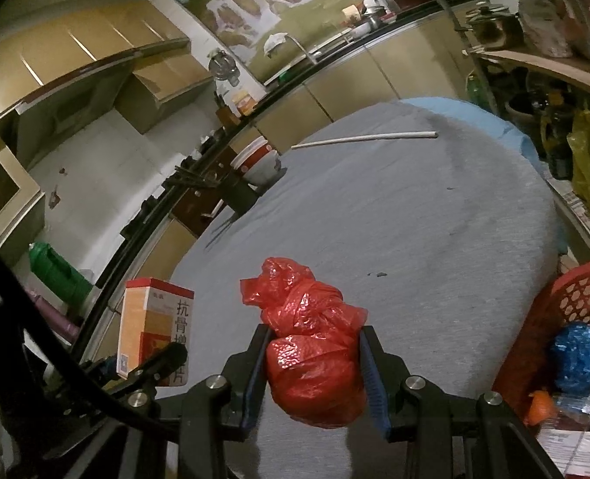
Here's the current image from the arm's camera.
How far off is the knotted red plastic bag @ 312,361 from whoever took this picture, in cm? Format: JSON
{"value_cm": 9.8}
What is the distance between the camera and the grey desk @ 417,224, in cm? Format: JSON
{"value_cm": 25.4}
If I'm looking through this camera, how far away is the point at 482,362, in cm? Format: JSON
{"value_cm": 12.7}
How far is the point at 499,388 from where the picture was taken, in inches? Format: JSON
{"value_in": 4.9}
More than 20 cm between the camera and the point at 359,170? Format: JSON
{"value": true}
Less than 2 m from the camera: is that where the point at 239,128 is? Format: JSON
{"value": true}
